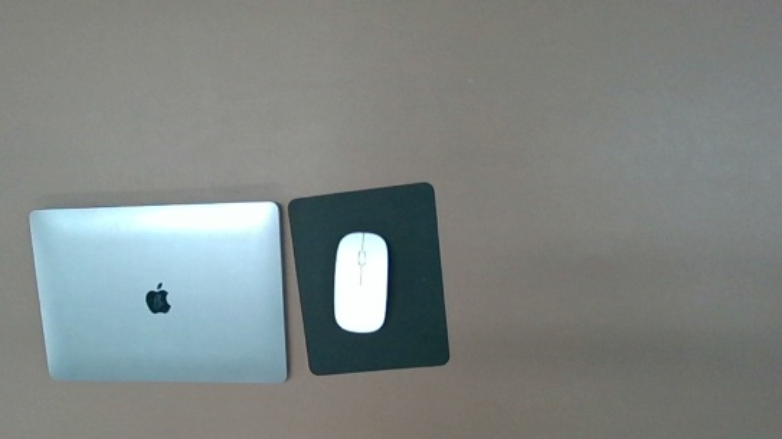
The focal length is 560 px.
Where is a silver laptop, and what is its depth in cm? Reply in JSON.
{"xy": [157, 292], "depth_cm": 66.0}
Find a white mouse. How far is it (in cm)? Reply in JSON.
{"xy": [362, 261], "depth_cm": 61.8}
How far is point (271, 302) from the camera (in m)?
0.646
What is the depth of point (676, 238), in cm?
59.4
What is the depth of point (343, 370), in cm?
66.0
